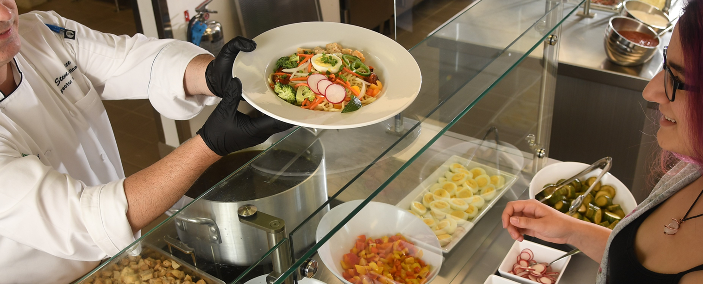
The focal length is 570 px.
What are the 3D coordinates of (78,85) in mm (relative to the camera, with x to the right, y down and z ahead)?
(-796, -166, 1687)

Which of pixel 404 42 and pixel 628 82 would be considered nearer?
pixel 628 82

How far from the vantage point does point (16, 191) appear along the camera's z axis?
118cm

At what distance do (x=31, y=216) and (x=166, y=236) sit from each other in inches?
15.8

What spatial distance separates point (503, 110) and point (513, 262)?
445 mm

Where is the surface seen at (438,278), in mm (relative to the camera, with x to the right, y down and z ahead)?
(224, 353, 1483)

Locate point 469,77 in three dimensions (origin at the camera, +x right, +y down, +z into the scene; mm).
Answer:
(270, -147, 1305)

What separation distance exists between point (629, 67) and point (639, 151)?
0.43 meters

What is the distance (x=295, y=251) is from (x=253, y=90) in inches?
16.0

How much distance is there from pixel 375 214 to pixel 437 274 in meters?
0.27

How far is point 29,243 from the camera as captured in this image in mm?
1240

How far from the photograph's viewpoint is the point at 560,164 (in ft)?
6.08

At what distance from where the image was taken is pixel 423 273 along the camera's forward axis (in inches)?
55.9

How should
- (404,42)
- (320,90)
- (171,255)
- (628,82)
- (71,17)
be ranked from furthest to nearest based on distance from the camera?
1. (71,17)
2. (404,42)
3. (628,82)
4. (320,90)
5. (171,255)

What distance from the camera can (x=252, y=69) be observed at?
50.7 inches

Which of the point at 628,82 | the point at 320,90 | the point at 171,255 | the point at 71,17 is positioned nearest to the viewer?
the point at 171,255

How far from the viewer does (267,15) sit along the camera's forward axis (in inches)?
150

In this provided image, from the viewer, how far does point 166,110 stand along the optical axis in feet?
5.64

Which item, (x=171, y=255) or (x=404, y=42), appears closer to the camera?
(x=171, y=255)

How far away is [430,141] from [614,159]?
2.25 meters

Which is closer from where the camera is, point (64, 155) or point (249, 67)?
point (249, 67)

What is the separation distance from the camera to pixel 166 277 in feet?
3.22

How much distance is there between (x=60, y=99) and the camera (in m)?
1.61
